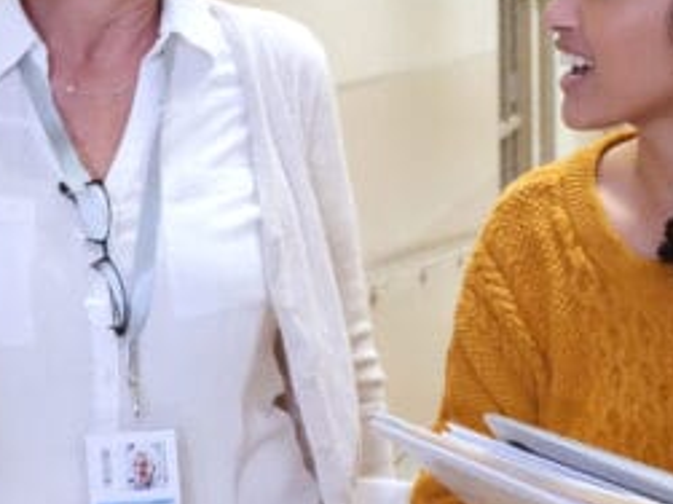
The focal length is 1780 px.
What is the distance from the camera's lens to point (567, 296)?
1667 millimetres

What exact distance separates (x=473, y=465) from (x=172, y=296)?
0.39m

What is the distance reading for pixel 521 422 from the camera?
1.60 m

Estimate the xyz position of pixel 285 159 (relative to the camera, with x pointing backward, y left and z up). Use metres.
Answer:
(-1.80, 0.05, 0.09)

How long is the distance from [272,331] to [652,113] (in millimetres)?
430

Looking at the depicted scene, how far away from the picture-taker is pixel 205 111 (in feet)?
5.82

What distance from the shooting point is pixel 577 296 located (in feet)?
5.45

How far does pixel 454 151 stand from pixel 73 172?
8067 mm

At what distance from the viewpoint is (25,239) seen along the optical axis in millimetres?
1693

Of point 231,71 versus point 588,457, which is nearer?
point 588,457

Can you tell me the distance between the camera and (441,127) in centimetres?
911

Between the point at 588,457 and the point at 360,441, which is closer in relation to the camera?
the point at 588,457

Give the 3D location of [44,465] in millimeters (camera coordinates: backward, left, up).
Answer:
(-1679, 275, -201)

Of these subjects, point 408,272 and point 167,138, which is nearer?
point 167,138

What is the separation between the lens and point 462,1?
10.5m

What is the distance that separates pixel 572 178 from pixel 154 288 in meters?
0.42

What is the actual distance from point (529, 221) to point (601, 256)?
0.28 feet

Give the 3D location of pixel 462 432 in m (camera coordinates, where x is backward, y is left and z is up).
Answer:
(-1.55, -0.11, -0.16)

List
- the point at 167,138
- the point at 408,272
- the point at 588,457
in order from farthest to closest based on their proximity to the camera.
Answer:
the point at 408,272, the point at 167,138, the point at 588,457

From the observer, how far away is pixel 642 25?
5.45 feet

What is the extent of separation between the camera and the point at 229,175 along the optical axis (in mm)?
1764

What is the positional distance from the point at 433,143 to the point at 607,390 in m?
7.04

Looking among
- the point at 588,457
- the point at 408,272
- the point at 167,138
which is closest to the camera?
the point at 588,457
